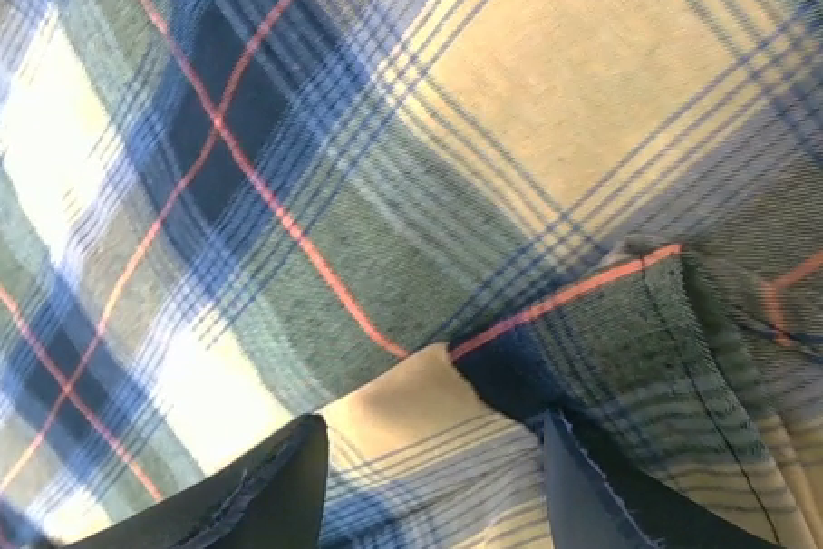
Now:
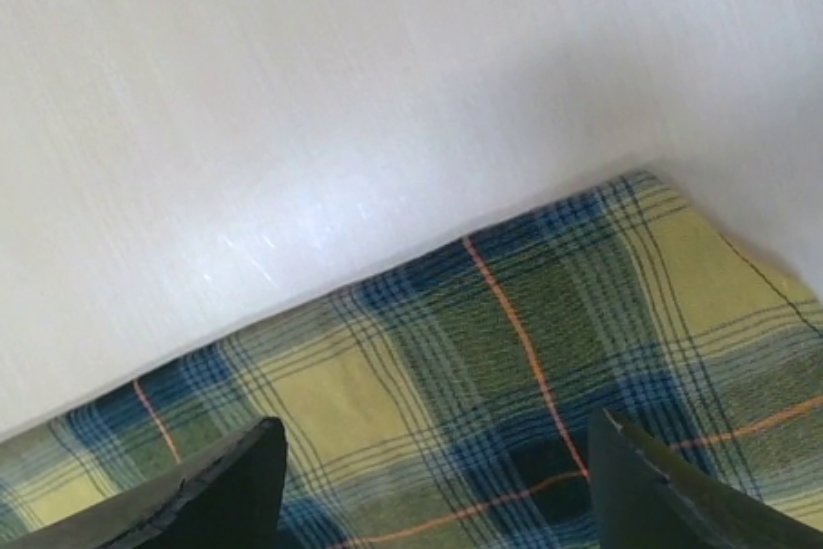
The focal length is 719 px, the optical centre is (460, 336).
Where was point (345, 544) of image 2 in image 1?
hidden
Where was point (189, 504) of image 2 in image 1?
on the gripper
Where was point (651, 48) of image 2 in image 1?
out of view
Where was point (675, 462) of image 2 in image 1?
on the gripper
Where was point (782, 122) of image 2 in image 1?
out of view
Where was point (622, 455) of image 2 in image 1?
on the gripper
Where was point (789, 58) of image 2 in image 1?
out of view
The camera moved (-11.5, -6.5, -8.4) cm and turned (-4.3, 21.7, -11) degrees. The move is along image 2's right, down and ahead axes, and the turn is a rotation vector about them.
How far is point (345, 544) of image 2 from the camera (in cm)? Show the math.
In image 1: hidden, so can't triangulate
Estimated depth ≈ 25.9 cm
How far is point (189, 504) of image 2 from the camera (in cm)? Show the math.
In image 1: it moves with the camera, so can't triangulate
Estimated depth ≈ 9.6 cm
